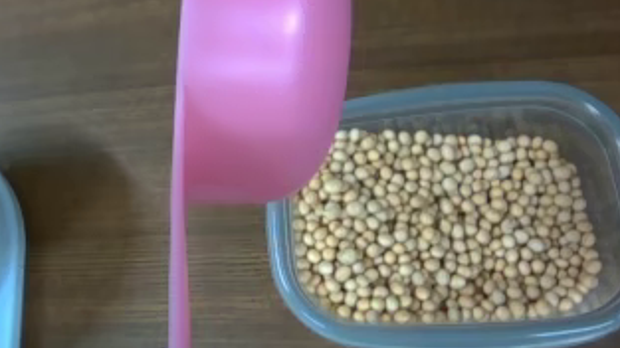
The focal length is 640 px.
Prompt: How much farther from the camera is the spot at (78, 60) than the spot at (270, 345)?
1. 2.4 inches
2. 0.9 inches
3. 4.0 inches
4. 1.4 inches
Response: 1.

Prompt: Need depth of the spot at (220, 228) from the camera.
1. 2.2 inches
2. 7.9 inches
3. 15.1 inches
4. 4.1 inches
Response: 3.

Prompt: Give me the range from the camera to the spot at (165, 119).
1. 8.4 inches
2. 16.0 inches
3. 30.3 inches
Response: 2.

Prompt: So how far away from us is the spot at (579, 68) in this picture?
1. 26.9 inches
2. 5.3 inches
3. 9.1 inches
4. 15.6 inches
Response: 4.

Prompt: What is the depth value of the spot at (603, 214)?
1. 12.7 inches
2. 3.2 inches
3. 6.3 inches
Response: 1.

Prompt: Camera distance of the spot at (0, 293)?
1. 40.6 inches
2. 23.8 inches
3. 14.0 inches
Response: 3.

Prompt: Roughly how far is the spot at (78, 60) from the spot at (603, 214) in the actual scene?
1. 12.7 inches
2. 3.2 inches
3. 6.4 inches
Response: 1.

